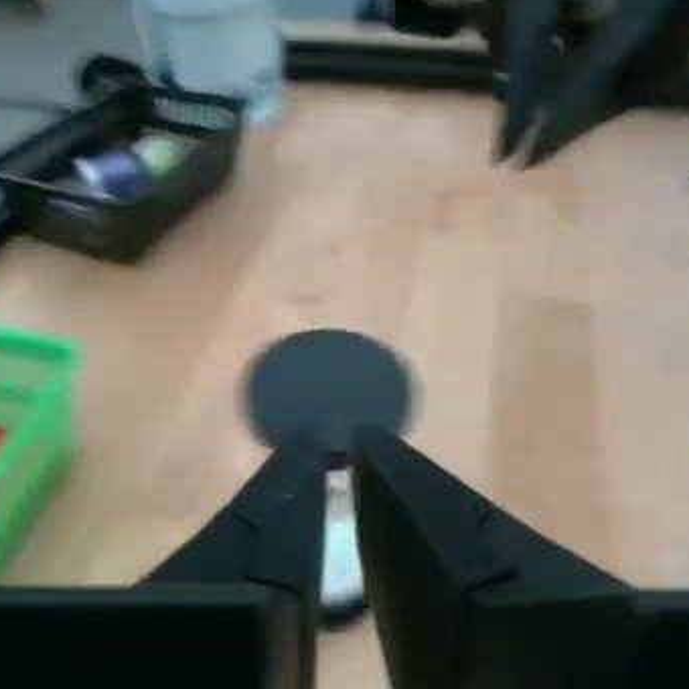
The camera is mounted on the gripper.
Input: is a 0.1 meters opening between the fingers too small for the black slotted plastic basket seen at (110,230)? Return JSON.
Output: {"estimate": true}
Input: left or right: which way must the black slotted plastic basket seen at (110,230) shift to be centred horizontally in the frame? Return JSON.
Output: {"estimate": "right"}
